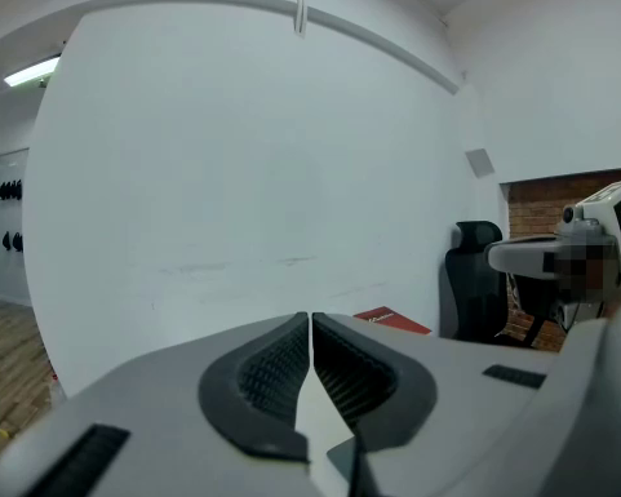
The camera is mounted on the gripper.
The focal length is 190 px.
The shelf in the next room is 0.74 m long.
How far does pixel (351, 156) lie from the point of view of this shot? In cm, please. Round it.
Pixel (351, 156) lies at roughly 67 cm from the camera.
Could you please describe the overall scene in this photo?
The photo shows an indoor space with a large white wall or panel filling much of the view, seen from just behind a dark gripper. On the right there are a black chair, a brick wall and part of some pale equipment. On the left, a strip of wooden floor and a bright ceiling light can be seen.
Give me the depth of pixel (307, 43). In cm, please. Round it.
The distance from the camera to pixel (307, 43) comes out to 54 cm.
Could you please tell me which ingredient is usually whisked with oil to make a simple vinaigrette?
Vinegar.
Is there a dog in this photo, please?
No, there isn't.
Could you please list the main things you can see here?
Gripper, white panel, black chair, red object, brick wall, pale equipment, ceiling light, wooden floor.
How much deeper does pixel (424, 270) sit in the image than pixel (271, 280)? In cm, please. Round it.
The distance from the camera to pixel (424, 270) exceeds that to pixel (271, 280) by 29 cm.
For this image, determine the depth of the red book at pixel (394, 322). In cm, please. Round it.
From the lens, the red book at pixel (394, 322) is about 68 cm away.
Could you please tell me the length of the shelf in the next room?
The shelf in the next room is 0.74 m long.
